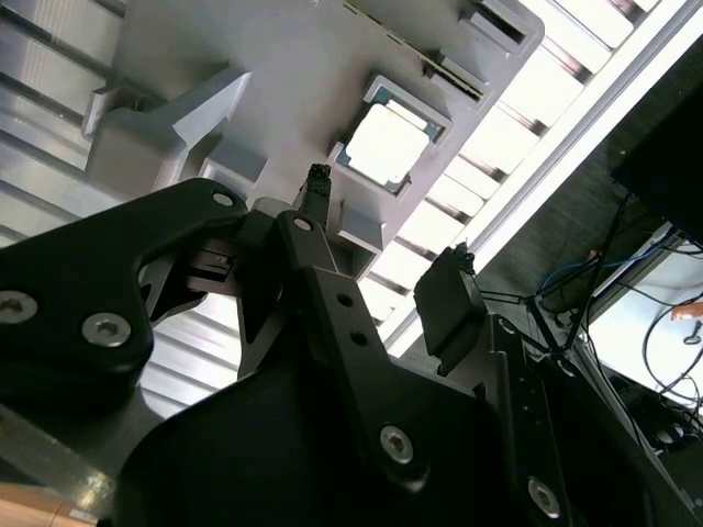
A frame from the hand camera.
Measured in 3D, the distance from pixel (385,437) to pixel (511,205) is 292 mm.
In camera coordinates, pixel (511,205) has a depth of 323 mm.
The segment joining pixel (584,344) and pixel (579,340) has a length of 64 mm.
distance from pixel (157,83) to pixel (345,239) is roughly 163 mm
